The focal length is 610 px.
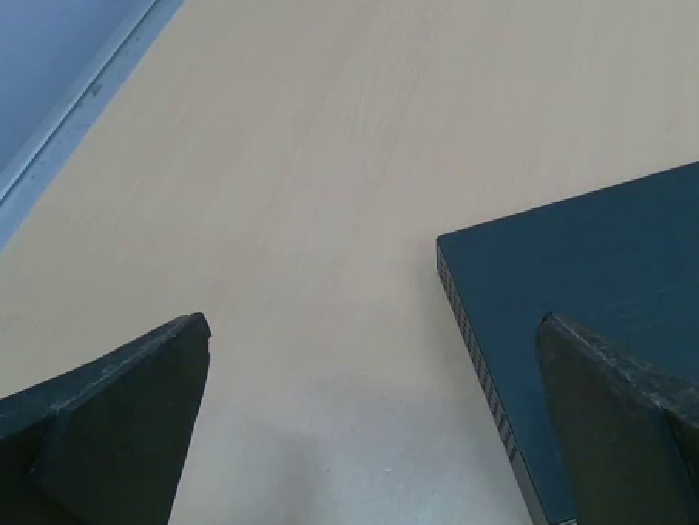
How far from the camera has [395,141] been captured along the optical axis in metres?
0.27

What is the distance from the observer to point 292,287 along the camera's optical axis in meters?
0.23

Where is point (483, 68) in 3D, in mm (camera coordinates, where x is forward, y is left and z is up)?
(279, -63, 91)

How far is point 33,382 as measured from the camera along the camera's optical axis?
0.758 feet

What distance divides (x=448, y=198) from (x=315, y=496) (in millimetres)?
124

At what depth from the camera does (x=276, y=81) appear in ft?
0.96

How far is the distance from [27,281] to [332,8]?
196 millimetres

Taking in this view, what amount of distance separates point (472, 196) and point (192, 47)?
17.1 centimetres

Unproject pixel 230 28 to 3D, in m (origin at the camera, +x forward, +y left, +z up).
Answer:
(0.318, 0.061, 0.122)

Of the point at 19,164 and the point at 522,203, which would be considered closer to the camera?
the point at 522,203

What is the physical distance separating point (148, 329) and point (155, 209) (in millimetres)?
57

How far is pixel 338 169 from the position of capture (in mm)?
261

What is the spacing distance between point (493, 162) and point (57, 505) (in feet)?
0.68

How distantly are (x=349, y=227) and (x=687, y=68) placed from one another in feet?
0.56

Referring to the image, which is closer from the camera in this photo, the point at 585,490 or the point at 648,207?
the point at 585,490

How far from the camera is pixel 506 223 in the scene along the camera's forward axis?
0.21 meters

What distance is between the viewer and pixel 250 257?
24.5 centimetres

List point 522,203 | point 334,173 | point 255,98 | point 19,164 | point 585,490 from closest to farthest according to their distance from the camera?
point 585,490
point 522,203
point 334,173
point 255,98
point 19,164

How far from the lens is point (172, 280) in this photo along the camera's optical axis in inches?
9.64

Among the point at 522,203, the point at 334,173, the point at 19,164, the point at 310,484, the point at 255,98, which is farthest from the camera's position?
the point at 19,164

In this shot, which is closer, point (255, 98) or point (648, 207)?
point (648, 207)

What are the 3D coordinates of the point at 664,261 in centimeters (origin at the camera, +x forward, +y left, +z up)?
(19.1, -10.4, 0.0)

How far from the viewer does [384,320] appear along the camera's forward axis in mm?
223
